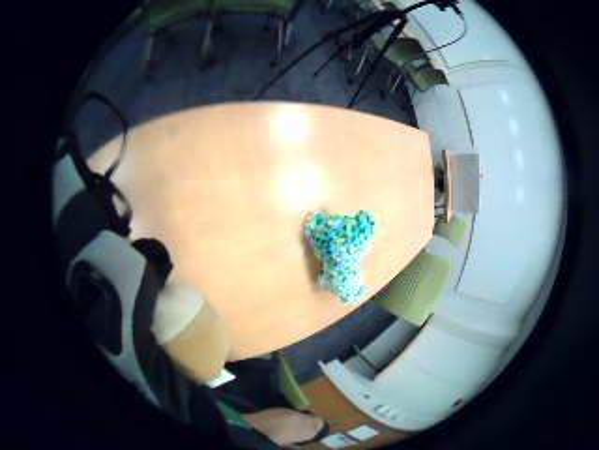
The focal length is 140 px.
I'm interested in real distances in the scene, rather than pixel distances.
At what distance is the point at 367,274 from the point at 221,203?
0.324 metres

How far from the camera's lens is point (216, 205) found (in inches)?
5.91

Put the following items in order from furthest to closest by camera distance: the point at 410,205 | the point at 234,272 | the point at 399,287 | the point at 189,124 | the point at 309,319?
the point at 399,287, the point at 410,205, the point at 309,319, the point at 234,272, the point at 189,124

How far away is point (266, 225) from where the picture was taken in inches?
7.16

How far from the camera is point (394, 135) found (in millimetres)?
271

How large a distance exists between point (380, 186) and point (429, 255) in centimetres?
85.1

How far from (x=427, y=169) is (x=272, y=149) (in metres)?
0.544

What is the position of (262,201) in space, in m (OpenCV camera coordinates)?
(-0.052, -0.019, 0.174)

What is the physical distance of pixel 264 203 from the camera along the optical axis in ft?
0.577

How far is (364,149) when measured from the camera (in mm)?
233

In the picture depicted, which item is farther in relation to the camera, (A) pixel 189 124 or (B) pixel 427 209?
(B) pixel 427 209

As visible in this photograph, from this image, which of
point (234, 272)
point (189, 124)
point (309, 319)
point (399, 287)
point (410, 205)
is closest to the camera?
point (189, 124)

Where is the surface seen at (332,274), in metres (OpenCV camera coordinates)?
(0.040, 0.083, 0.189)

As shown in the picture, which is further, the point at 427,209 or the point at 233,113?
the point at 427,209

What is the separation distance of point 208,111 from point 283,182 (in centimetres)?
13.5

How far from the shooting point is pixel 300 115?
0.570 ft

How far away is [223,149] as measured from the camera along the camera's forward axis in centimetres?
14.2

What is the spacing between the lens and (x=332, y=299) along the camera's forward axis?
26.2 centimetres

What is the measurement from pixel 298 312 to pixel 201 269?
0.183 meters

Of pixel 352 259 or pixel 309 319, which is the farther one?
pixel 309 319

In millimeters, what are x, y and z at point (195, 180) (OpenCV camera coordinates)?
(-126, -41, 135)

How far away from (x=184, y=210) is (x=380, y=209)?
1.105 ft

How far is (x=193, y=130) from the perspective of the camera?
12.1cm
